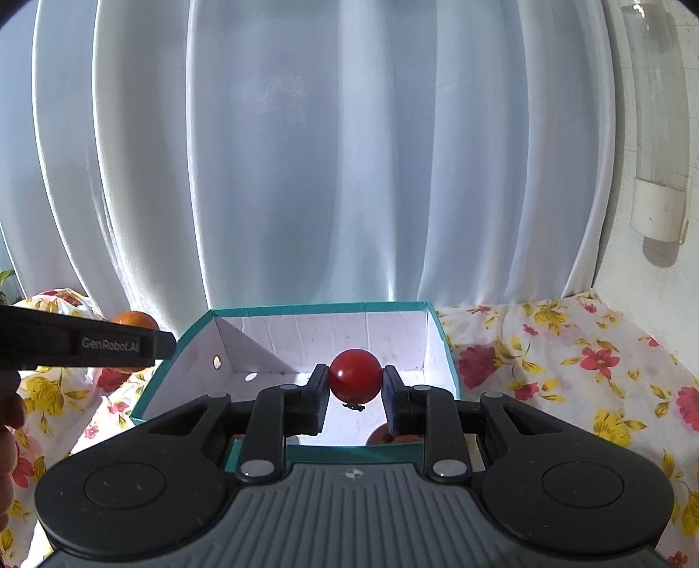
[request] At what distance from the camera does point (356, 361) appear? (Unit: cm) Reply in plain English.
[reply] Relative to the camera, point (356, 361) sits at a depth of 13.3 cm.
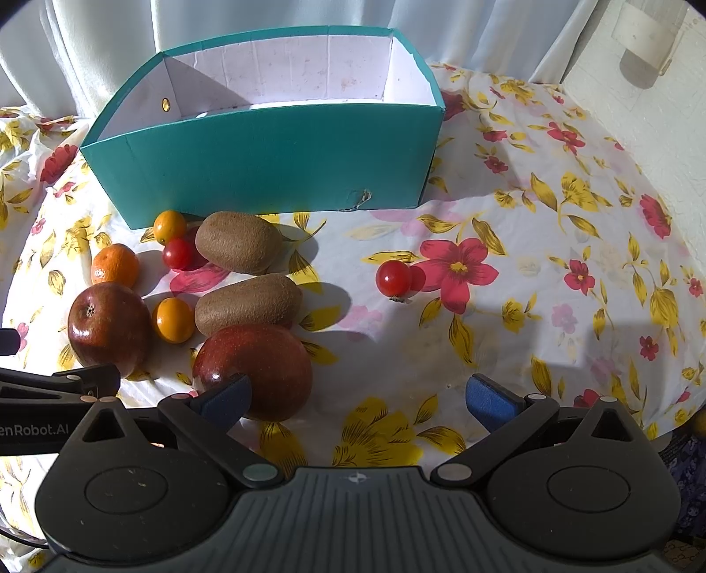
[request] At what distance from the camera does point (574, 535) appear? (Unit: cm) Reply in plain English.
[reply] Relative to the camera, point (574, 535) sits at a depth of 3.3 cm.
